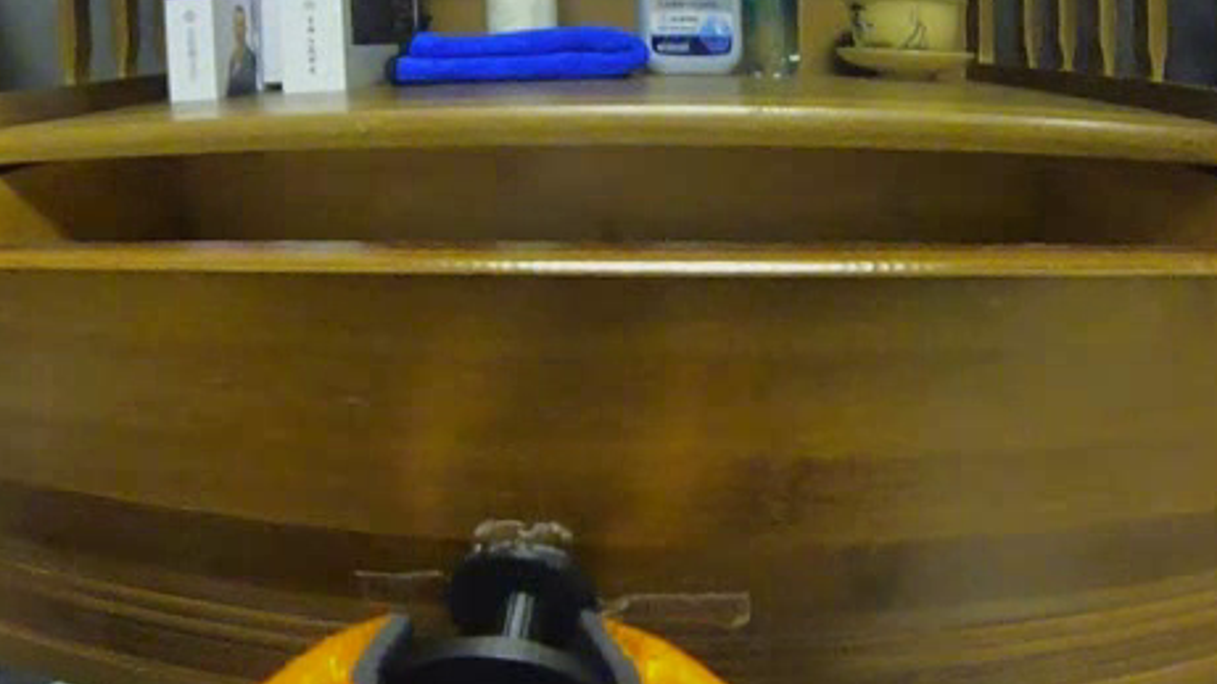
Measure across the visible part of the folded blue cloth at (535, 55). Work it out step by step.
Physical span ≈ 13.7 cm
Edges: (391, 61), (650, 51)
Span in pixels = √((650 - 391)² + (61 - 51)²) = 259 px
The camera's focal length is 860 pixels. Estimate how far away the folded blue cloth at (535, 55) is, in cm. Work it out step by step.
Depth = focal length · physical span / span in pixels = 860 · 13.7 / 259 = 45.5 cm
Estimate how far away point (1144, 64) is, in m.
0.314
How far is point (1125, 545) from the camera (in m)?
0.144
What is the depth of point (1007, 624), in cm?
15.5
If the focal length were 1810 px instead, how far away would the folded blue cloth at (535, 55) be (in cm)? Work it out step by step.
Depth = focal length · physical span / span in pixels = 1810 · 13.7 / 259 = 95.7 cm
